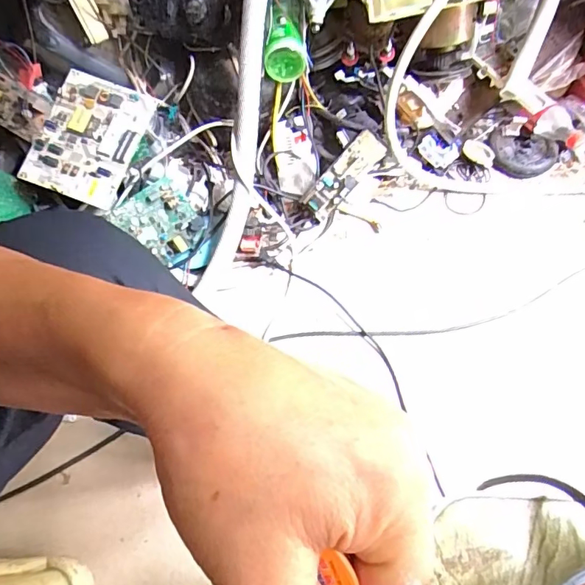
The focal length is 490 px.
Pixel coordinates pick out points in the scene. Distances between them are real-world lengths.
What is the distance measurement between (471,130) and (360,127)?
277 millimetres

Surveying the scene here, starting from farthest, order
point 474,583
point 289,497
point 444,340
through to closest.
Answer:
point 444,340
point 474,583
point 289,497

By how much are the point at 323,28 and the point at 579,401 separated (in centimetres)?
77.8

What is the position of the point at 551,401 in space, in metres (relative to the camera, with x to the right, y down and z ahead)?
(0.438, 0.184, 0.828)

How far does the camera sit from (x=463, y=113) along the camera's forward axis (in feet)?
3.103

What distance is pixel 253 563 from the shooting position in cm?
13.6

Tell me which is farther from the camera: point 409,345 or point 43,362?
point 409,345

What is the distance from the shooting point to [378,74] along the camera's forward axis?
0.910 m

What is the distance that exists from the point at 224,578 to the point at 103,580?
26.18 inches

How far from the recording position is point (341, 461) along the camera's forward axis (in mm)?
146

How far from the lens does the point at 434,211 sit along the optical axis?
0.955 metres

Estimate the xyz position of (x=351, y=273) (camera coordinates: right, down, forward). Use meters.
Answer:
(0.108, -0.034, 0.896)

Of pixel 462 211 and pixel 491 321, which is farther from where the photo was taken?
pixel 462 211

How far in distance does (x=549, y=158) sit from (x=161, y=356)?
1.028 metres

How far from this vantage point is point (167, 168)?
85.3 centimetres

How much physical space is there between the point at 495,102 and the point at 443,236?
0.920ft

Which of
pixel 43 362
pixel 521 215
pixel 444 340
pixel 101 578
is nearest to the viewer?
pixel 43 362

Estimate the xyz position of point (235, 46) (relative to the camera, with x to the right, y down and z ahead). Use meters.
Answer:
(-0.095, -0.410, 0.818)

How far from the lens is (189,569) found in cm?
67.5

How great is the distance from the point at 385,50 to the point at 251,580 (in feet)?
3.006

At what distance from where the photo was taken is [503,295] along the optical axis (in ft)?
2.858

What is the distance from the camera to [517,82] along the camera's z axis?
861 millimetres

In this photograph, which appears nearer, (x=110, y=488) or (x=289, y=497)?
(x=289, y=497)
